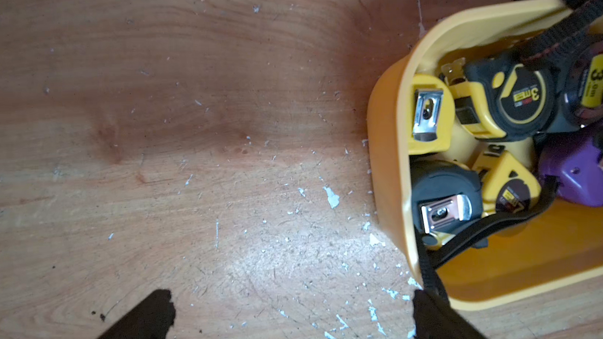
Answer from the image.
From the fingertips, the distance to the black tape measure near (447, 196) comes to 12.9cm.
